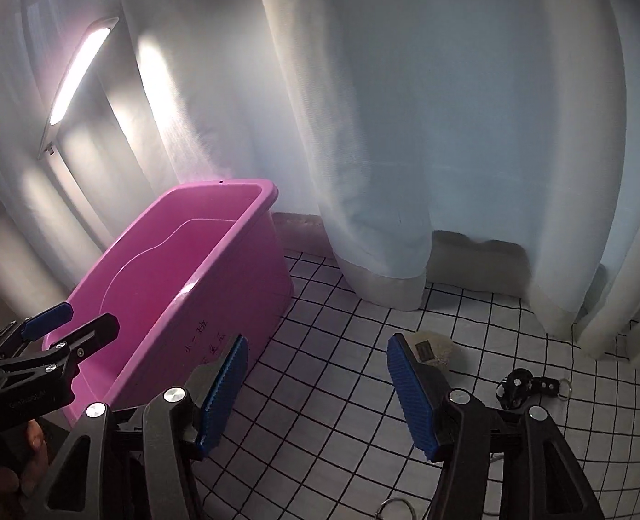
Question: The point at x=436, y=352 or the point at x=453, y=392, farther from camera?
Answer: the point at x=436, y=352

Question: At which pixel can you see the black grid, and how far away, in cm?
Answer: x=339, y=329, 38.7 centimetres

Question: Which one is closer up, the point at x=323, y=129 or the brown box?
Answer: not in view

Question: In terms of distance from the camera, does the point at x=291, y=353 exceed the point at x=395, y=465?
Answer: yes

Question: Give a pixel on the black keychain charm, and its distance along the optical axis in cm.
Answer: x=521, y=387, 22.0 centimetres

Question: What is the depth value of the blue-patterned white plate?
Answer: no blue-patterned white plate in this image

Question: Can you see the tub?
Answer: yes

